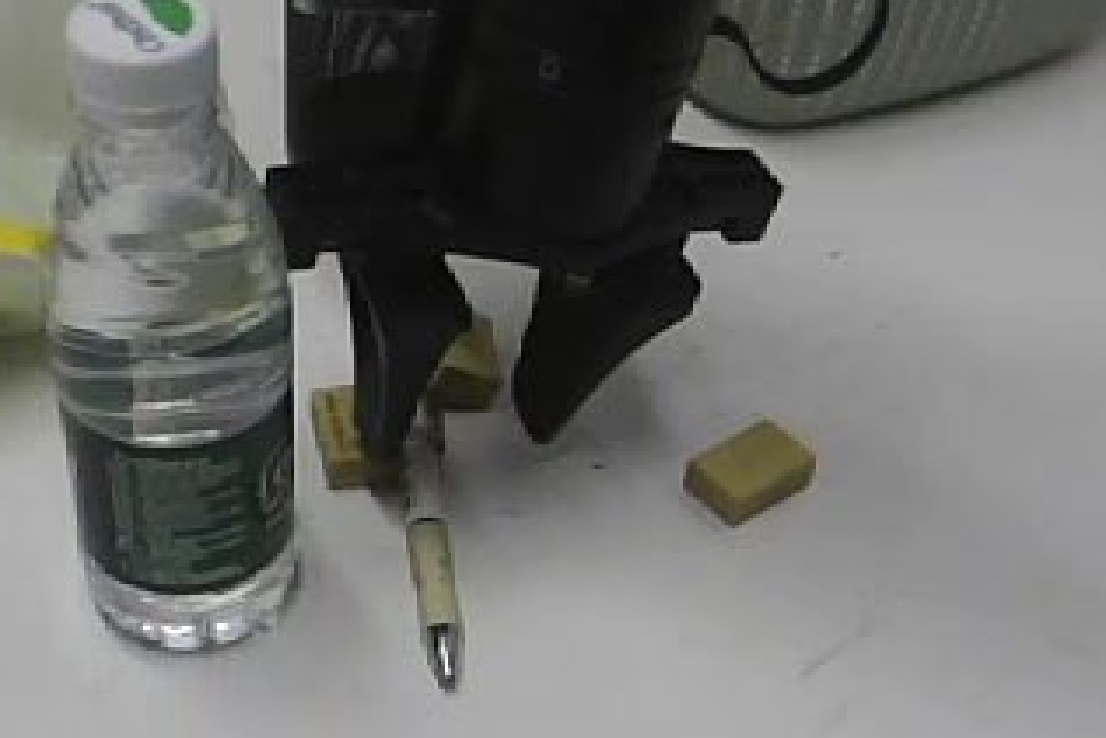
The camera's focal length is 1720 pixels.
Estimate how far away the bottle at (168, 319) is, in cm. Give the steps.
Physical size ~ 5.3 cm
Edge pixels: (51, 323), (289, 315)
Size in the image = sqrt((289 - 51)**2 + (323 - 315)**2) = 238 px
Distance from the camera = focal length * physical size / size in the image = 1720 * 5.3 / 238 = 38.3 cm
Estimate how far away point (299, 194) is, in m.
0.409
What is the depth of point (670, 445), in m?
0.516
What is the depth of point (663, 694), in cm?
45.0
